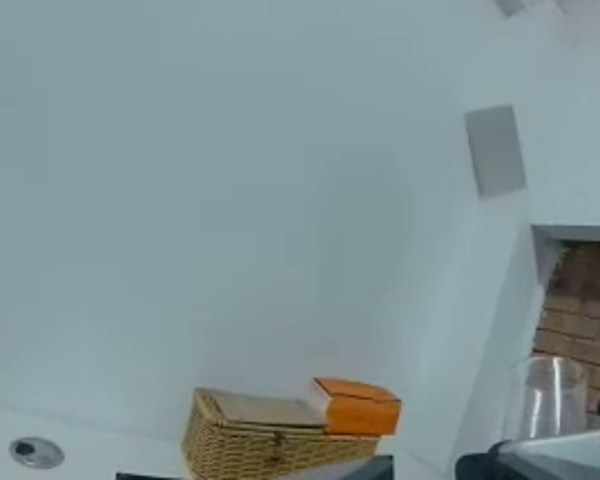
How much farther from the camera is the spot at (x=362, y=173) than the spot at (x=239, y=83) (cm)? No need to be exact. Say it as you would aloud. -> ten centimetres
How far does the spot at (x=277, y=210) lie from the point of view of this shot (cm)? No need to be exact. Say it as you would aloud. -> fifty-nine centimetres
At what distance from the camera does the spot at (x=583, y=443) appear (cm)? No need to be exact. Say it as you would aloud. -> ten centimetres
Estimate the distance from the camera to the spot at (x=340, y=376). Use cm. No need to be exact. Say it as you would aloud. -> sixty-three centimetres
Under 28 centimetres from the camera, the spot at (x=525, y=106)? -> no
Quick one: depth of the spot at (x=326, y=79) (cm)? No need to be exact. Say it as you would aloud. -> sixty-three centimetres
